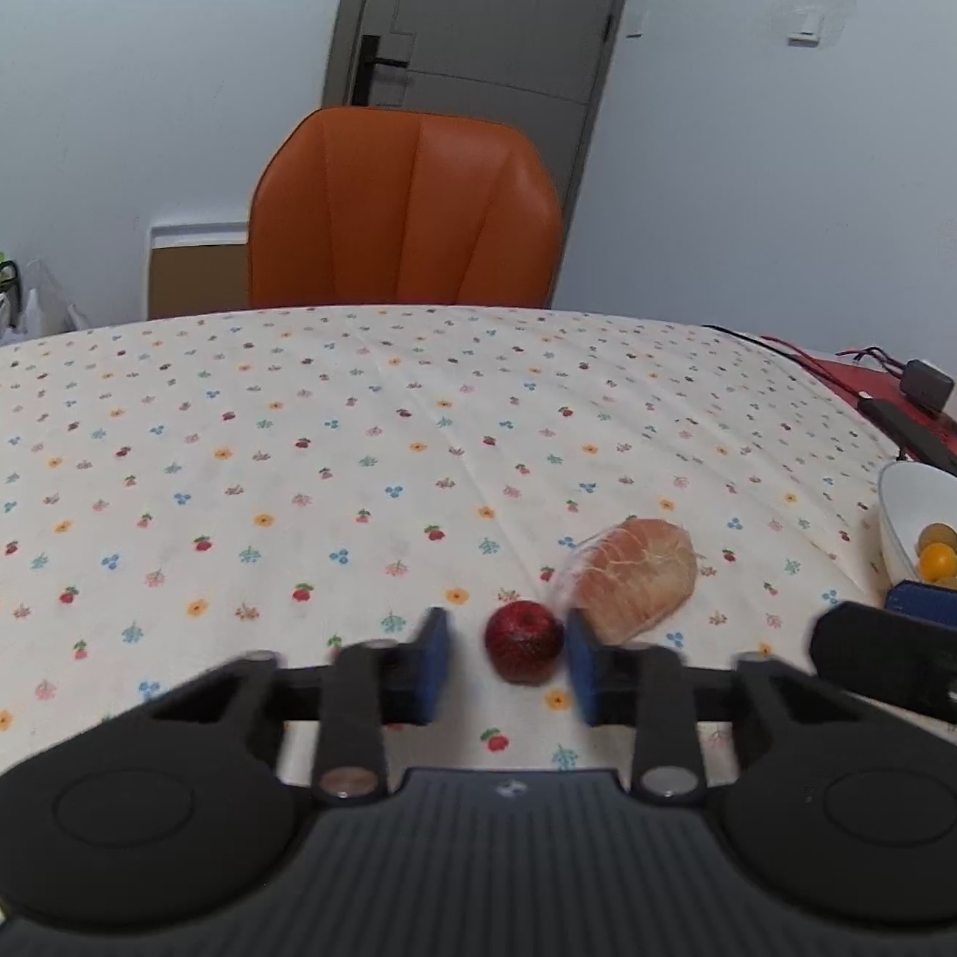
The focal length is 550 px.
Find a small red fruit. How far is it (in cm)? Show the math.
Pixel: (523, 636)
Edges: (523, 600), (523, 683)
Apparent size = 683 - 600 = 83 px
Physical size ≈ 2.5 cm
Distance = focal length * physical size / apparent size = 550 * 2.5 / 83 = 16.6 cm
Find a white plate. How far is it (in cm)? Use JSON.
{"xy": [915, 493], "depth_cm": 26.0}
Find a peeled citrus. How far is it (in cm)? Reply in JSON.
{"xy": [936, 563], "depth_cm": 21.7}
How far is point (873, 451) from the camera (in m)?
0.36
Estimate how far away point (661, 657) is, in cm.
9.9
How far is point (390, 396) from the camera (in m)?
0.28
